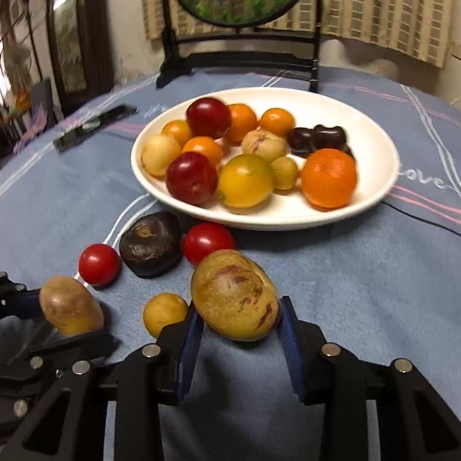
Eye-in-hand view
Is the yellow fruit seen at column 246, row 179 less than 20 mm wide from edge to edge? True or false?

false

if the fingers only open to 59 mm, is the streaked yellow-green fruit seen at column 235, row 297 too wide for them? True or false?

false

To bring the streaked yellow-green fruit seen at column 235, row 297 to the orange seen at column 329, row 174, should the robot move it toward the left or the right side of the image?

right

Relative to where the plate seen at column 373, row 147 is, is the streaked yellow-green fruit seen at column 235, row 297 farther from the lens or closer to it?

closer

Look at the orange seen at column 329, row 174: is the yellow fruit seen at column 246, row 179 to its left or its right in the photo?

left

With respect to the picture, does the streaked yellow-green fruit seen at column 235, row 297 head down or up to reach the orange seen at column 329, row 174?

up

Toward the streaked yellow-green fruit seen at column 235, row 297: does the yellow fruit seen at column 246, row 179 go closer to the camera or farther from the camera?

closer

